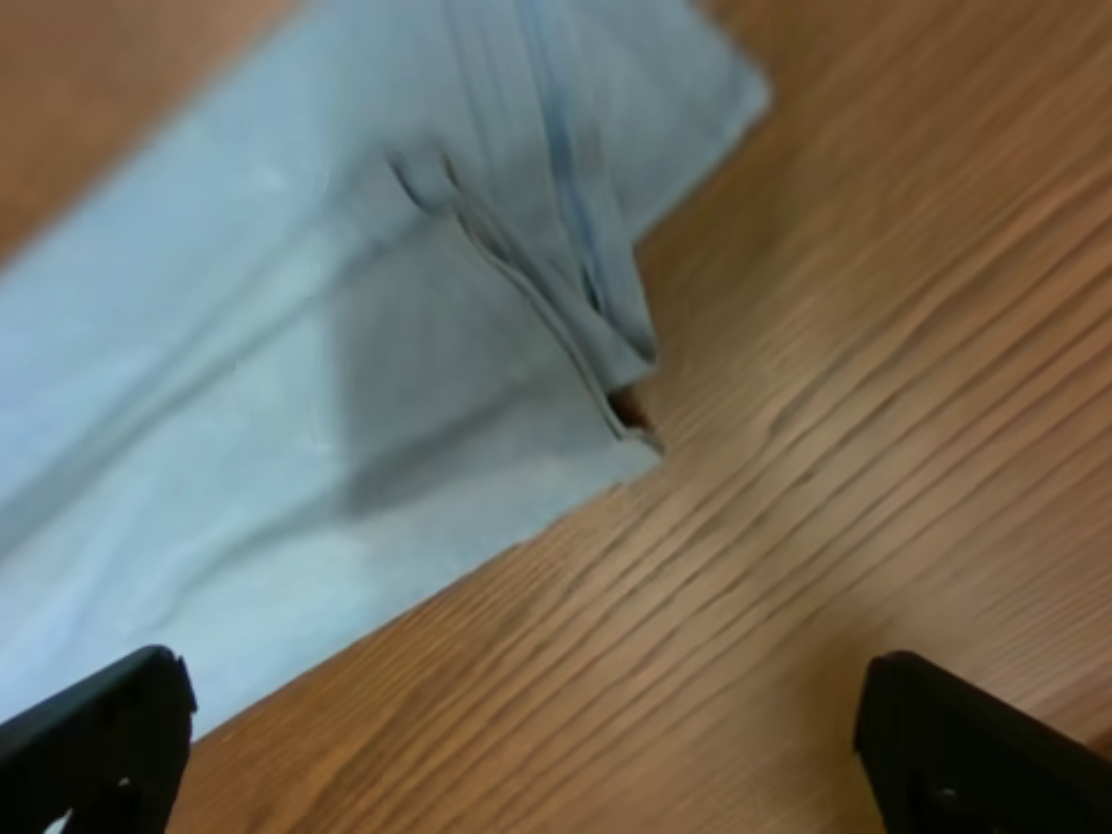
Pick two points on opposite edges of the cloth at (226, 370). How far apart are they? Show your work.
Actual span ≈ 14.9 cm
Edge pixels: (111, 176), (378, 624)
Span in the image = √((378 − 111)² + (624 − 176)²) = 522 px
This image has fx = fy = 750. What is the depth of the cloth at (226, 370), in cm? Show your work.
Depth = focal length × actual span ÷ span in the image = 750 × 14.9 ÷ 522 = 21.4 cm
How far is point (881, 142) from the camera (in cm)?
18.6
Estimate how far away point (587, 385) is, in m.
0.210
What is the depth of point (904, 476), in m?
0.223
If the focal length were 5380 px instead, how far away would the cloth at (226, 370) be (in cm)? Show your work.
Depth = focal length × actual span ÷ span in the image = 5380 × 14.9 ÷ 522 = 153.6 cm
